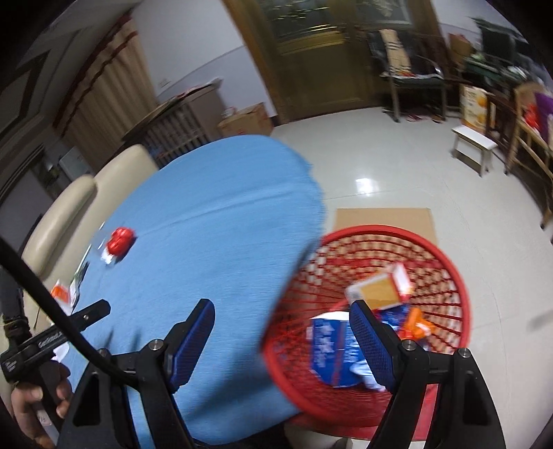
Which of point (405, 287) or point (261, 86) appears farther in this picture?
point (261, 86)

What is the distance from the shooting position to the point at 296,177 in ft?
1.043

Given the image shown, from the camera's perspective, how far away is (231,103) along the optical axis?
2.154 metres

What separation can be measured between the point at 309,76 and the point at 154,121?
1760mm

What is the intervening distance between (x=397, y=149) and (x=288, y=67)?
155.5 centimetres

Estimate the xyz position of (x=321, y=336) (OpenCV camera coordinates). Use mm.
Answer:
(53, 116, 242)

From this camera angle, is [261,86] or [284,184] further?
[261,86]

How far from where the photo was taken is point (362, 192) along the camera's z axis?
1128 millimetres

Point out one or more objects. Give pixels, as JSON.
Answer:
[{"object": "red basket", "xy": [446, 255]}]

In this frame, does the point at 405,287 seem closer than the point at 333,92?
Yes

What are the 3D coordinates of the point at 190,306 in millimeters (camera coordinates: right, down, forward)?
(-103, 75, 226)

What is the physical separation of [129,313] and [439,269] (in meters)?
0.442

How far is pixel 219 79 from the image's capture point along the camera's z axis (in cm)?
188.5

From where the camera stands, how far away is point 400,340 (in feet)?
0.234

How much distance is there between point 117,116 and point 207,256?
364.4cm

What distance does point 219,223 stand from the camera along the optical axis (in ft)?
1.012

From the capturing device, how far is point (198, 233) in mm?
315

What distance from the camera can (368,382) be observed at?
0.192m
